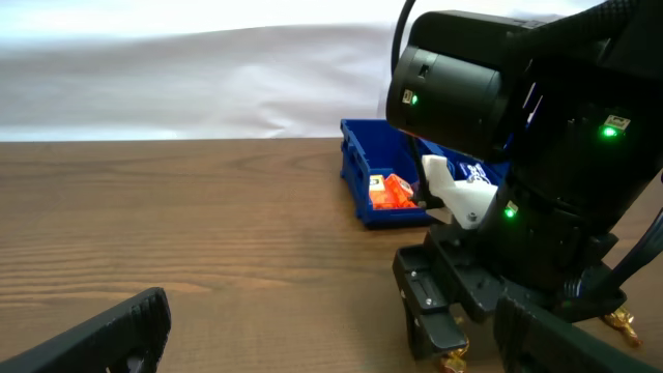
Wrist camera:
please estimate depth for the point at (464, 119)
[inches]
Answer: about 6.3in
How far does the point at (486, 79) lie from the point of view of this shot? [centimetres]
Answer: about 15.3cm
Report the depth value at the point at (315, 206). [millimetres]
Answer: about 439mm
